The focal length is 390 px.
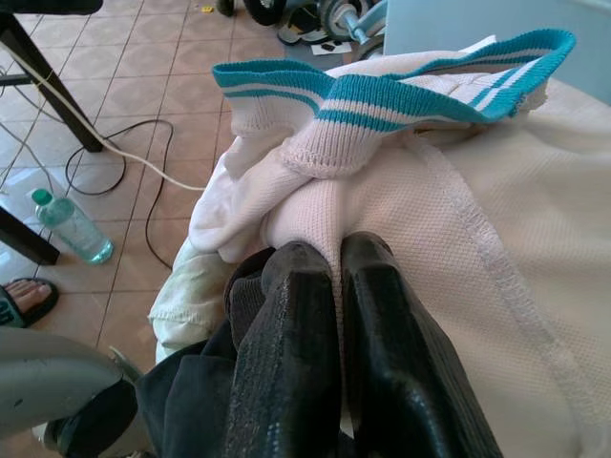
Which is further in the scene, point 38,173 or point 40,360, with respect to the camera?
point 38,173

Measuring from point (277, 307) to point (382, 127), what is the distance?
2.08 inches

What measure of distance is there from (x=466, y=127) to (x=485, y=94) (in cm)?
1.1

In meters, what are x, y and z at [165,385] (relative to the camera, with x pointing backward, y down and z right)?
(-0.174, 0.073, -0.063)

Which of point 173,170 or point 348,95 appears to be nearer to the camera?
point 348,95

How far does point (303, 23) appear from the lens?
1.301 meters

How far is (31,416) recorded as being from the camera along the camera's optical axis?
0.336 meters

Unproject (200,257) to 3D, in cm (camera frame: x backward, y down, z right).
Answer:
(-21.6, 1.9, -5.9)

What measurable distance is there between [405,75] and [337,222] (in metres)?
0.083

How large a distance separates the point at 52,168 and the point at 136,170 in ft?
0.811

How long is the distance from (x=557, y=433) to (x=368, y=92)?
0.308 feet

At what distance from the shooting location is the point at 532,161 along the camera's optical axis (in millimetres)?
117

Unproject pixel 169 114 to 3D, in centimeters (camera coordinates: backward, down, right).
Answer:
(-115.3, -32.5, -40.6)

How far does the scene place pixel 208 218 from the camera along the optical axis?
185 mm

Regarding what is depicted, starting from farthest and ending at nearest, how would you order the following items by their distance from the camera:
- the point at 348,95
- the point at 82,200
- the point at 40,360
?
the point at 82,200
the point at 40,360
the point at 348,95

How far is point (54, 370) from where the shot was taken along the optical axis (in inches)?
13.44

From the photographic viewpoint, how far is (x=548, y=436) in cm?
9.5

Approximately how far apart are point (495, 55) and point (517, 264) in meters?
0.086

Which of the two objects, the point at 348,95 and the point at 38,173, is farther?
the point at 38,173

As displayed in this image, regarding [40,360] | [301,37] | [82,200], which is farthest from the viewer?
[301,37]

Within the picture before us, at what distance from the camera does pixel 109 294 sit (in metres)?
0.877

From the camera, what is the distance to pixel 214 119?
1.131 m

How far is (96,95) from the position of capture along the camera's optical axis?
1.214m
